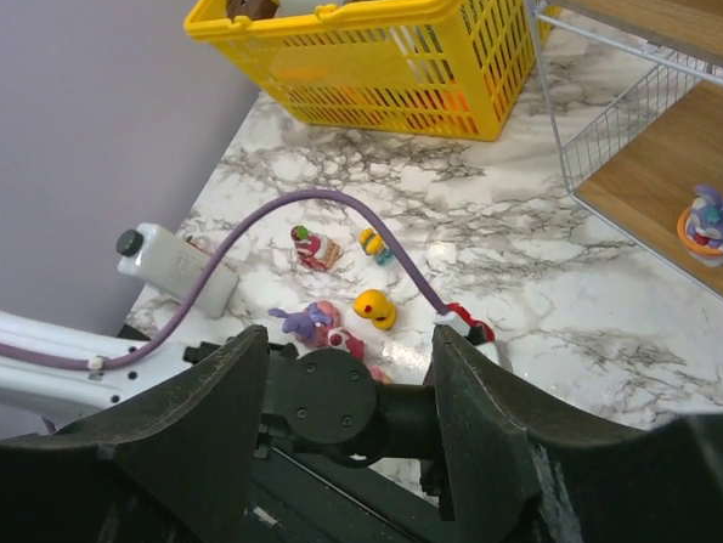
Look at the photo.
- How far does the camera sit from the spot at pixel (540, 181)? A rough figure will do. Reply in plain English.
- Around 560 mm.
- Depth ordering question: the spot at pixel (484, 80) in front of the spot at pixel (175, 1) relative to the camera? True or false?
- true
- What is the distance between the spot at pixel (540, 181) and the spot at pixel (175, 1), measured point to point? A rough figure will do. Reply in plain English.
- ~710 mm
- Estimate the extra distance from the camera to the spot at pixel (123, 406) compared with the spot at pixel (542, 434). A rough figure will do. Reply in plain English.
- About 21 mm further away.
